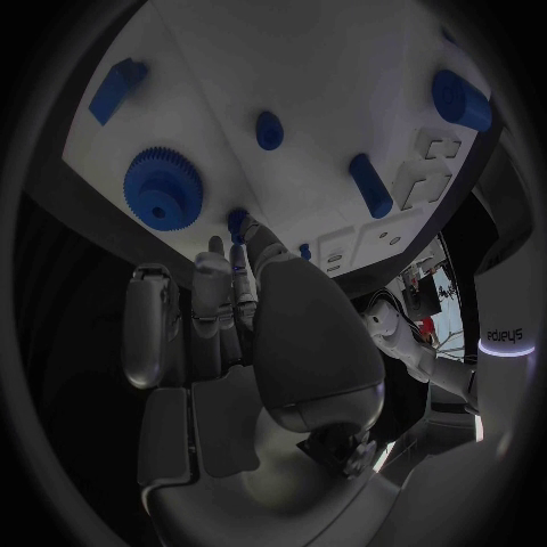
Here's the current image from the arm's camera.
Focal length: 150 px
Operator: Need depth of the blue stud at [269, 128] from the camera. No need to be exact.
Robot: 61mm
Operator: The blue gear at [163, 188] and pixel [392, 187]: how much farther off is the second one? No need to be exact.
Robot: 51mm
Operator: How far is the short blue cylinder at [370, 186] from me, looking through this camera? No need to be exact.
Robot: 81mm
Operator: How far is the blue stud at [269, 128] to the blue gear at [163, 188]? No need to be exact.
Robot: 73mm
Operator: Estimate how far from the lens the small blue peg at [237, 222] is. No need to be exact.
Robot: 129mm
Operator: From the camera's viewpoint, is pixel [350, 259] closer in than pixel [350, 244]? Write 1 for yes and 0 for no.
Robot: 0
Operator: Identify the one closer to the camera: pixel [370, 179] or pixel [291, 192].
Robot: pixel [370, 179]
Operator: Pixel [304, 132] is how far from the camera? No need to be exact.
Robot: 75mm
